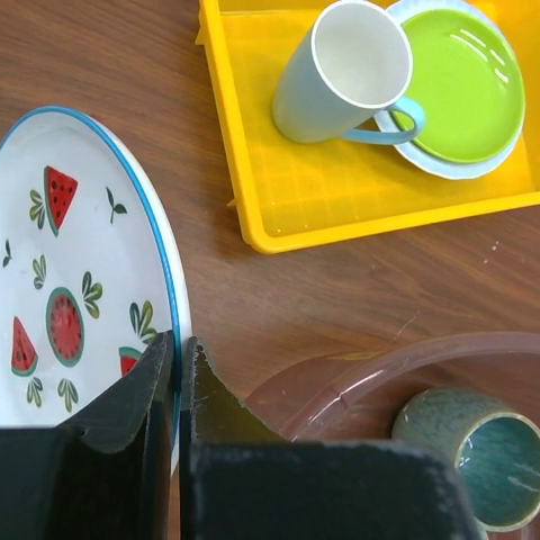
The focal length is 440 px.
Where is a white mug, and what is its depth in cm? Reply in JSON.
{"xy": [349, 72], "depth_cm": 34.9}
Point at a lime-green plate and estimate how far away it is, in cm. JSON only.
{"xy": [466, 83], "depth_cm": 41.8}
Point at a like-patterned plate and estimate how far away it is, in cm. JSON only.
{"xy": [79, 280], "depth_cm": 18.8}
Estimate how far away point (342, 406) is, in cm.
23.1
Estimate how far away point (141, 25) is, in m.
0.386
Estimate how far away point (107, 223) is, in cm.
16.7
